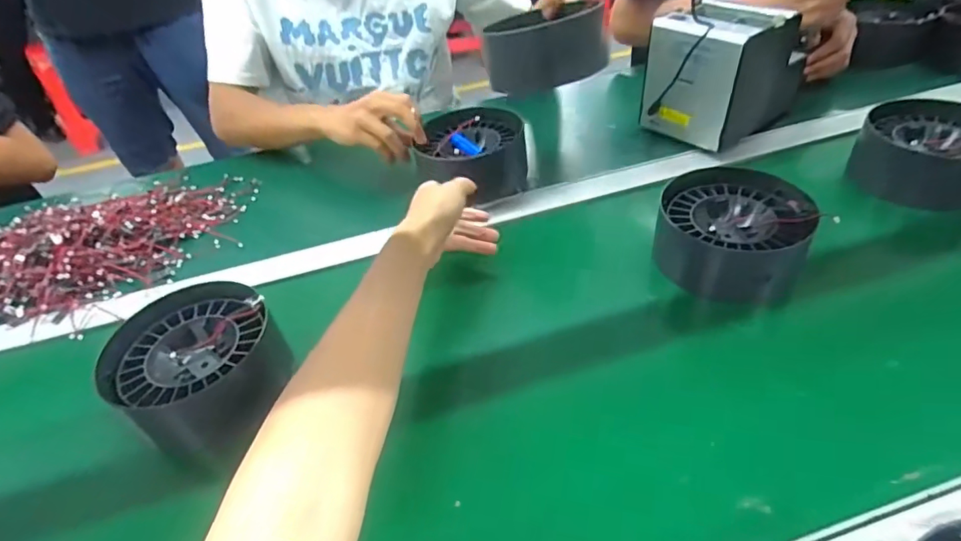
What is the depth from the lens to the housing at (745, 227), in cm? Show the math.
Edges: (655, 225), (818, 225)
Real span across the view ≈ 17.3 cm
Span in pixels = 818 − 655 = 163 px
Focal length ≈ 510 px
Depth = focal length × real span / span in pixels = 510 × 17.3 / 163 = 54.1 cm
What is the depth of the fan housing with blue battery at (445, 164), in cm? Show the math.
Edges: (412, 155), (527, 155)
Real span across the view ≈ 14.9 cm
Span in pixels = 527 − 412 = 115 px
Depth = focal length × real span / span in pixels = 510 × 14.9 / 115 = 66.1 cm
